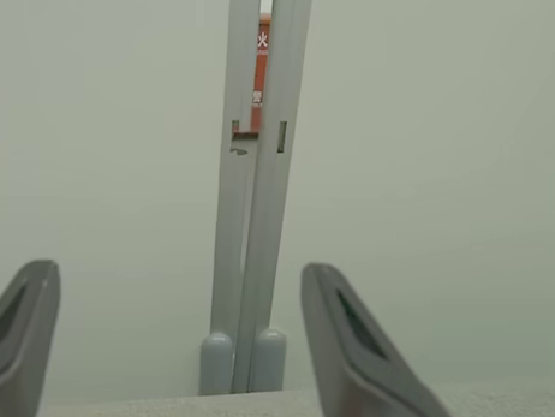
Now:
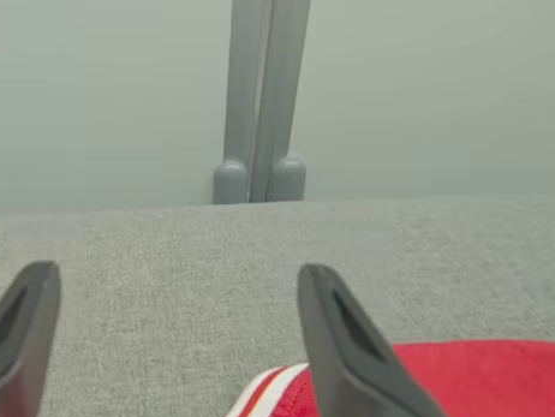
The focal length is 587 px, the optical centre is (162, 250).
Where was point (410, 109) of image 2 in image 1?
[377, 288]
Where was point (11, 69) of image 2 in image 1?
[19, 254]
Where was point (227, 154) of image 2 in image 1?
[214, 324]
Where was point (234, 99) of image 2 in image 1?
[220, 279]
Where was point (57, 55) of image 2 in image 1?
[61, 243]
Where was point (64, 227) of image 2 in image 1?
out of view
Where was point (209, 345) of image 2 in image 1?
out of view
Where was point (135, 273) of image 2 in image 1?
out of view
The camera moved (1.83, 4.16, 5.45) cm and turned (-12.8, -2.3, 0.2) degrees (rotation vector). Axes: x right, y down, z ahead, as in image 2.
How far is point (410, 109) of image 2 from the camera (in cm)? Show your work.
Same point in image 1: (377, 288)
Lens distortion: small
Without the rotation = (377, 288) rotated by (12.8, 2.3, -0.2) degrees = (407, 155)
Parallax in y = 155 - 109 = 46 px
Pixels from centre = 155 - 250 = -95 px
Depth = (focal length * move down - pixels from centre * move ahead) / parallax = (587 * 4.16 - (-95) * 5.45) / 46 = (2441.92 - (-517.75)) / 46 = 2959.67 / 46 = 64.3 cm
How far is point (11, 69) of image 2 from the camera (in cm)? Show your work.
Same point in image 1: (19, 254)
Lens distortion: small
Without the rotation = (19, 254) rotated by (12.8, 2.3, -0.2) degrees = (41, 122)
Parallax in y = 122 - 69 = 53 px
Pixels from centre = 122 - 250 = -128 px
Depth = (focal length * move down - pixels from centre * move ahead) / parallax = (587 * 4.16 - (-128) * 5.45) / 53 = (2441.92 - (-697.6)) / 53 = 3139.52 / 53 = 59.2 cm
